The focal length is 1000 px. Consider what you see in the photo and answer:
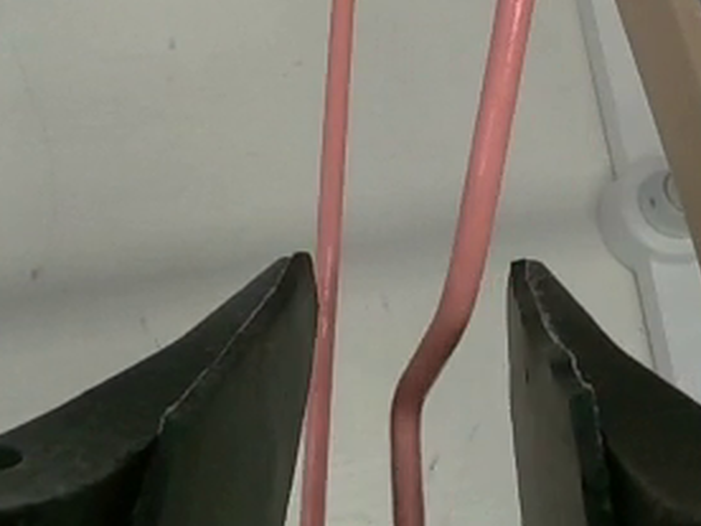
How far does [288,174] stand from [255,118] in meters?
0.034

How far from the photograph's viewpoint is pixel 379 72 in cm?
52.5

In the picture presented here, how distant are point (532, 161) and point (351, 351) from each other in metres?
0.146

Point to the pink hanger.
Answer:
(514, 3)

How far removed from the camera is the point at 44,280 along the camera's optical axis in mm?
454

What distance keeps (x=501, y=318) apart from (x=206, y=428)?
0.417m

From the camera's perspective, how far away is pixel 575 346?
106 mm

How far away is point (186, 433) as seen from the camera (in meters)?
0.087

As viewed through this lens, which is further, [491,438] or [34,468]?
[491,438]

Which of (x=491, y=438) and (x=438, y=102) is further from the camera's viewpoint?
(x=438, y=102)

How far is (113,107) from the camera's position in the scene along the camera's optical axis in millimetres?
487

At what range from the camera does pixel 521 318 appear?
0.124m

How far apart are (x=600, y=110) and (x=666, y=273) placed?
0.105m

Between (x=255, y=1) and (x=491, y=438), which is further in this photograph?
(x=255, y=1)

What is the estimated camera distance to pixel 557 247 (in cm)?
51.4

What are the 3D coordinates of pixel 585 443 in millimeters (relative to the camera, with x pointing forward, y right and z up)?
(82, 19, -15)

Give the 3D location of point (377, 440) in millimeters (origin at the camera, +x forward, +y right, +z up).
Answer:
(462, 13, -80)

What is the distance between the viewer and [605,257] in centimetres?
51.9
